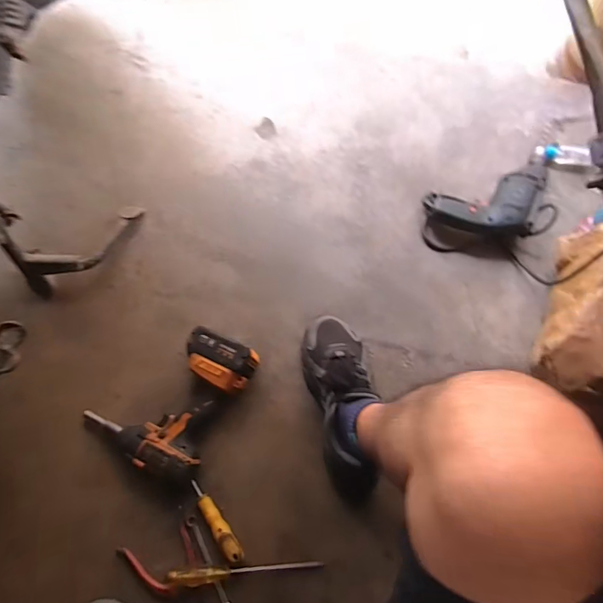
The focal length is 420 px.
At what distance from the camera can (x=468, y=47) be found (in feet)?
3.73

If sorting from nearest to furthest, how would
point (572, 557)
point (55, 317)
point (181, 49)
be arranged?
point (572, 557)
point (55, 317)
point (181, 49)

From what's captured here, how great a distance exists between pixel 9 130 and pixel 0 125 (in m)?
0.02

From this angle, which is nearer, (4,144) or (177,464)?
(177,464)

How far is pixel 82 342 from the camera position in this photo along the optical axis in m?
0.77

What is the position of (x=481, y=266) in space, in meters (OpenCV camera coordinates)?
(0.347, -0.064, 0.828)

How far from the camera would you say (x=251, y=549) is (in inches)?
26.13

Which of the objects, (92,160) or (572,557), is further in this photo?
(92,160)

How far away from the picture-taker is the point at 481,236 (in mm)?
818

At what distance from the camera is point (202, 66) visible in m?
0.98

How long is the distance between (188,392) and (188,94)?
641 mm

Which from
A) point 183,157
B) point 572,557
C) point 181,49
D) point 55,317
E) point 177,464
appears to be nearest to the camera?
point 572,557

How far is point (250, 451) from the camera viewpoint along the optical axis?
709 millimetres

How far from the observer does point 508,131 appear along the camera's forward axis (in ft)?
3.05

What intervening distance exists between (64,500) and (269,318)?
47.9cm

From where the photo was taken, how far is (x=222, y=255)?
822 millimetres

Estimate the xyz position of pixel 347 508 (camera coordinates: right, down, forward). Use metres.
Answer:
(0.076, 0.342, 0.674)

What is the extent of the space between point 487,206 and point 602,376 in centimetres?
35.5

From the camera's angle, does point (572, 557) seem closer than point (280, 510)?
Yes

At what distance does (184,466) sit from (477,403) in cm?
50.5

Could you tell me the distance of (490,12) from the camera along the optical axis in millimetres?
1100

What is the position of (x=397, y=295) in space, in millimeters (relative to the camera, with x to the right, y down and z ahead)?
(183, -9, 809)

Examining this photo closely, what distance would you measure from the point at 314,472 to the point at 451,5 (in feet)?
3.84
